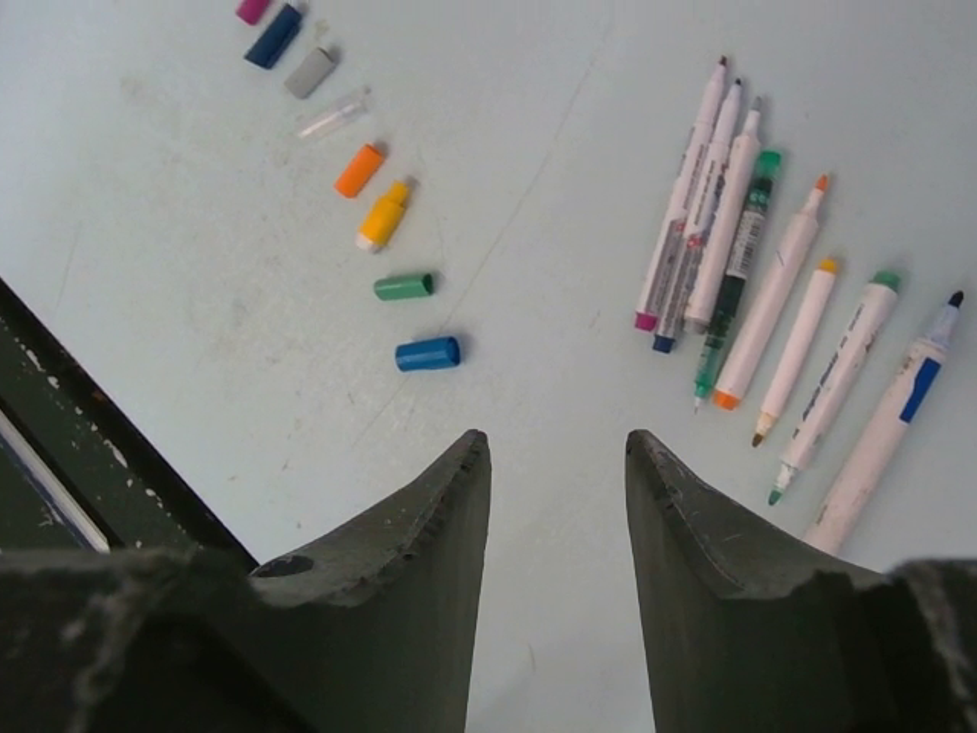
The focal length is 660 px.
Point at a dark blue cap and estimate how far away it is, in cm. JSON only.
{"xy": [425, 355], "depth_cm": 33.9}
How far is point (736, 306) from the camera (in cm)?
30.0
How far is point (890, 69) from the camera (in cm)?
28.9
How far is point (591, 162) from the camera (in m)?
0.329
